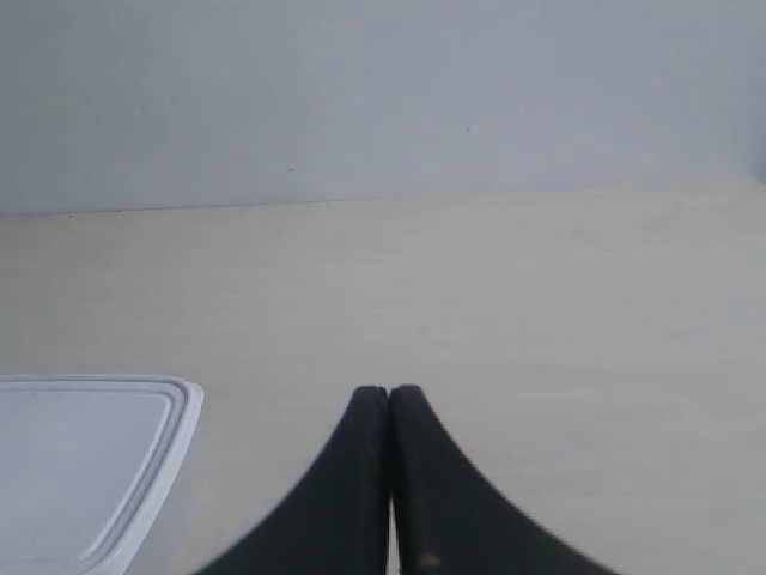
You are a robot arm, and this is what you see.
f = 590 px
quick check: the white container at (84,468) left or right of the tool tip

left

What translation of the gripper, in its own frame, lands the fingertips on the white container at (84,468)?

left: 146 millimetres, down: 122 millimetres and forward: 140 millimetres

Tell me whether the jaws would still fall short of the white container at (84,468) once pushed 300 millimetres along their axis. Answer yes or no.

no

